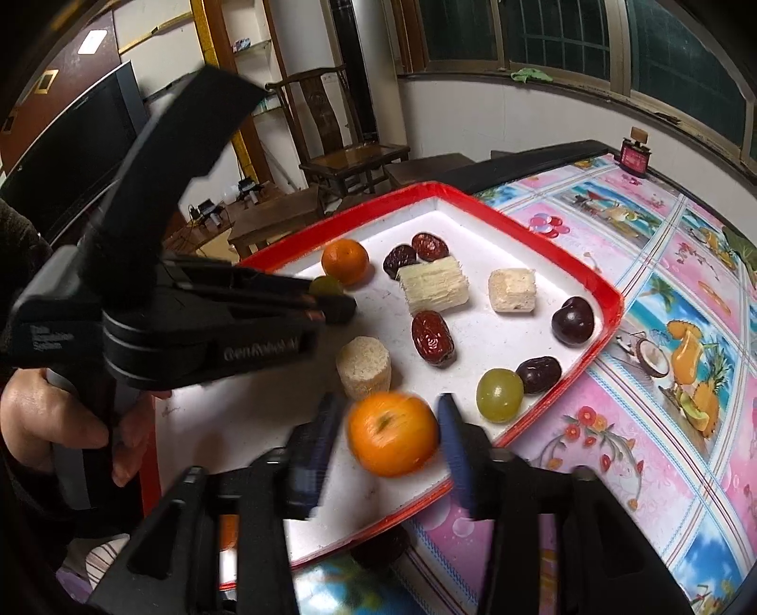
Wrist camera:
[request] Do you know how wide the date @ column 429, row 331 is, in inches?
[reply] 0.8 inches
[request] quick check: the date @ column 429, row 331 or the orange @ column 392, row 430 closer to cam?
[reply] the orange
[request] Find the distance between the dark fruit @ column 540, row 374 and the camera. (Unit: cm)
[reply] 13.0 centimeters
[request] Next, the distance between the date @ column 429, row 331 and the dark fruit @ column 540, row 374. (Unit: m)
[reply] 0.062 meters
